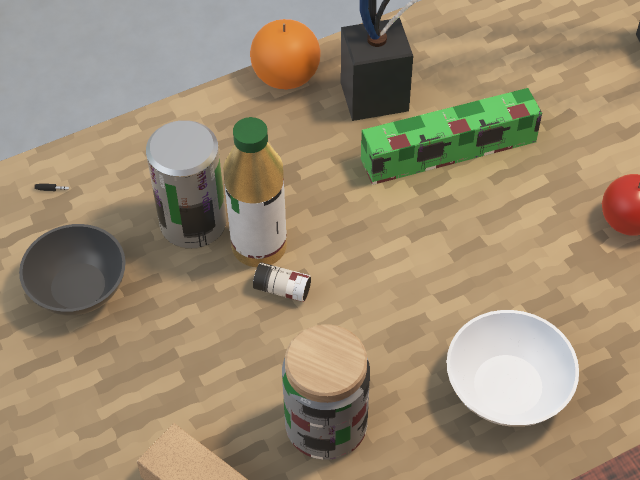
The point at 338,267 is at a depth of 1.221 m.
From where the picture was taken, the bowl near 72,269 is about 1.217 m away.
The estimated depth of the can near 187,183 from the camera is 1.147 m.
